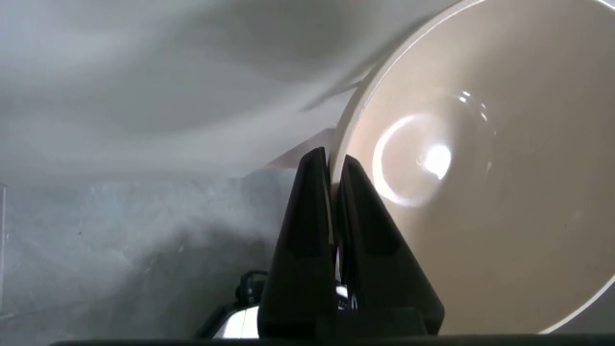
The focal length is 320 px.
What's the range from the camera to the bowl seen at (x=481, y=173)?
Answer:
17.3 cm.
In three-dimensional space, how far apart are the spot at pixel (x=169, y=76) and the bowl seen at (x=481, y=173)?
Answer:
19.0 cm.
What depth does the camera see the spot at pixel (x=210, y=320) at?
Answer:
52.5 cm.
What is the depth value of the spot at pixel (x=166, y=117)?
Answer:
25.8 cm.
closer to camera: the spot at pixel (x=506, y=44) or the spot at pixel (x=128, y=95)?
Answer:
The spot at pixel (x=506, y=44).
In this picture, how far from the camera is the spot at pixel (x=426, y=162)?
Answer:
17.1 cm.
